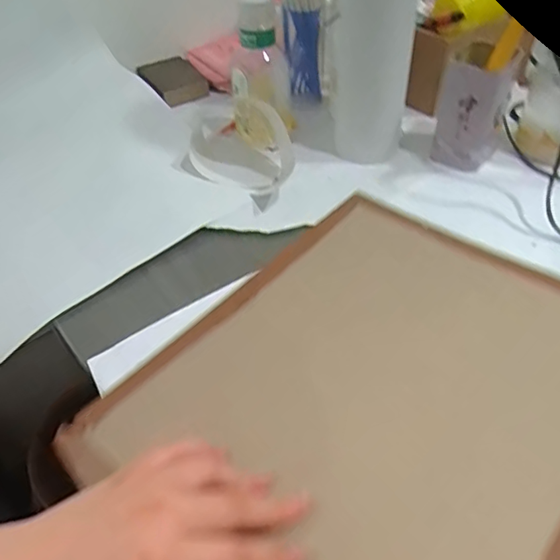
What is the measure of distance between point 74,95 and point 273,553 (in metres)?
0.559

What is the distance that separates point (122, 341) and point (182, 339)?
49 mm

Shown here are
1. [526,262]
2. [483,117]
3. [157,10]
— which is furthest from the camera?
[157,10]

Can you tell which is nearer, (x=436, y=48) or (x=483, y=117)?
(x=483, y=117)

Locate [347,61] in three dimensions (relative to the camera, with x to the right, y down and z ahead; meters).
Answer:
(0.071, -0.229, 0.545)

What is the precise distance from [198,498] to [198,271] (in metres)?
0.264

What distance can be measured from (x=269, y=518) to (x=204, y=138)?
47.3 centimetres

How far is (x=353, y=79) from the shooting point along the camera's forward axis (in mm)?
556

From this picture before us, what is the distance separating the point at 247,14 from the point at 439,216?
291 millimetres

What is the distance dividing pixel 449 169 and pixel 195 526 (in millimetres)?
466

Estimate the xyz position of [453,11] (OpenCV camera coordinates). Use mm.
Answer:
(199, -307, 596)

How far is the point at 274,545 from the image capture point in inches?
11.76

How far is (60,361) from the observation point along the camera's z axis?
0.926 m

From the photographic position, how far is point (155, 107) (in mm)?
709

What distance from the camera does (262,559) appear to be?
11.38 inches

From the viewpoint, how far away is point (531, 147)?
23.37 inches

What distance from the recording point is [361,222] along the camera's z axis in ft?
1.715

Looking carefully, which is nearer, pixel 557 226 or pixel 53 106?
pixel 557 226

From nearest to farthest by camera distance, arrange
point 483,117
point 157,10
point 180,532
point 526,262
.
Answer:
point 180,532 → point 526,262 → point 483,117 → point 157,10

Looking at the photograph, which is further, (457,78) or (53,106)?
(53,106)

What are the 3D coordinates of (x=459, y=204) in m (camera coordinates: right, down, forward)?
(0.186, -0.079, 0.540)

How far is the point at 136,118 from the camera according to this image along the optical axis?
0.693 meters

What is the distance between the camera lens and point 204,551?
0.890ft
